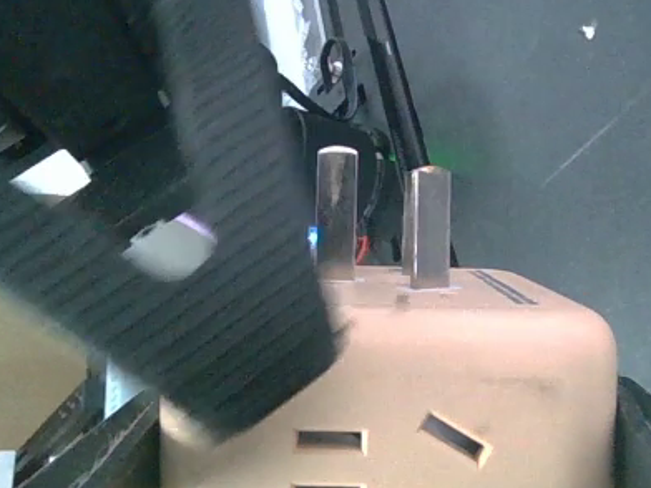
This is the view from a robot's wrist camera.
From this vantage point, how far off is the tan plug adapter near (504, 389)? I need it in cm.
Around 8.0 centimeters.

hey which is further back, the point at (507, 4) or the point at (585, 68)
The point at (507, 4).

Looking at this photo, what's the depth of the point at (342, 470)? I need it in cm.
Around 8.2 centimeters.

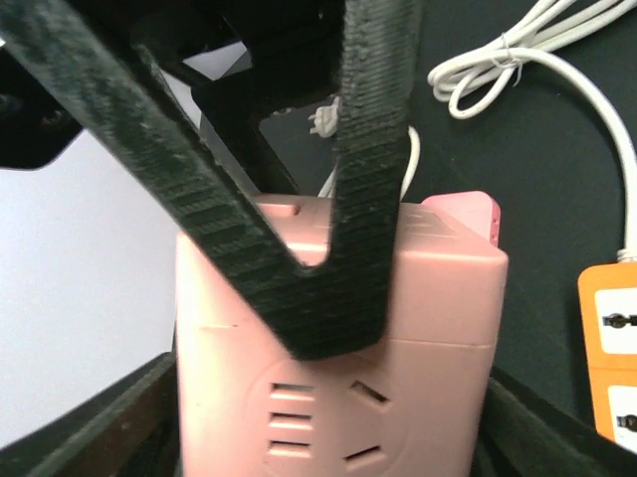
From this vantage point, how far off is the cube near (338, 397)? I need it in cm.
Around 7.3 centimeters.

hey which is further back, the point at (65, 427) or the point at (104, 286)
The point at (104, 286).

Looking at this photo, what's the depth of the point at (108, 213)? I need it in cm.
Around 63.0 centimeters.

